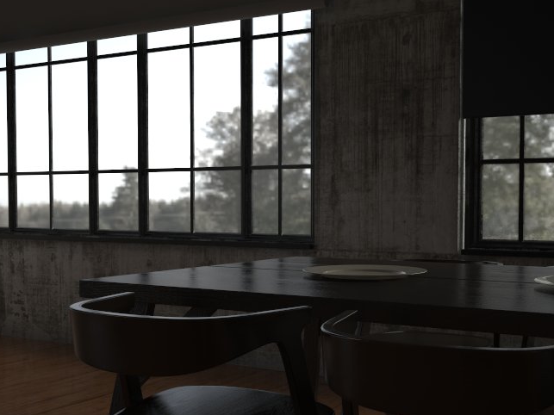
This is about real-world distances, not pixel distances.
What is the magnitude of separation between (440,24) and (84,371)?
12.2ft

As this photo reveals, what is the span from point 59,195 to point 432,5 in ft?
13.2

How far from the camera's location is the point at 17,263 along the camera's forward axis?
25.0 ft

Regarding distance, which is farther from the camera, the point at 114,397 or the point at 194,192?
the point at 194,192

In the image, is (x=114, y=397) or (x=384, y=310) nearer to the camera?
(x=384, y=310)

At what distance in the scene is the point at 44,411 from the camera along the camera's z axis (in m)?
4.85

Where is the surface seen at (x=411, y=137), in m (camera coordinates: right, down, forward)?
(0.94, -0.49, 5.32)

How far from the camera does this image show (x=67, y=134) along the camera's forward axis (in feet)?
24.2

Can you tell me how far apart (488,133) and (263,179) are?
1869mm

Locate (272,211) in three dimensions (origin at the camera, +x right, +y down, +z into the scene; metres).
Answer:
(-0.03, 0.03, 6.09)

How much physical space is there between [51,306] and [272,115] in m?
2.96

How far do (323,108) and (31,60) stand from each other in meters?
3.38

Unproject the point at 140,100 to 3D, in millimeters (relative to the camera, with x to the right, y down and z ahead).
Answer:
(-1179, -932, 6809)

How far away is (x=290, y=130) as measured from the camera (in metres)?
6.00

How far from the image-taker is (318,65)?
5.74m

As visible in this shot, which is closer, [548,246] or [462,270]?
[462,270]

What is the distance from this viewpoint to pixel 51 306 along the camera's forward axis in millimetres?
7358

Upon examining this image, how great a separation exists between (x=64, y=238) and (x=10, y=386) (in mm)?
1896

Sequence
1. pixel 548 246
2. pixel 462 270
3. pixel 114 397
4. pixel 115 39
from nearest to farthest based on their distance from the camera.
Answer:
pixel 114 397, pixel 462 270, pixel 548 246, pixel 115 39

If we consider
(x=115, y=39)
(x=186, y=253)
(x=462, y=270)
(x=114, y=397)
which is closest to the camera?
(x=114, y=397)

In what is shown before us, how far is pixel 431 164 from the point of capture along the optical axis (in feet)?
17.2

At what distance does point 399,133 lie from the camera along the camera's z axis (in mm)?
5374

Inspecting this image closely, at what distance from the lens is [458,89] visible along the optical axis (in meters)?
5.13
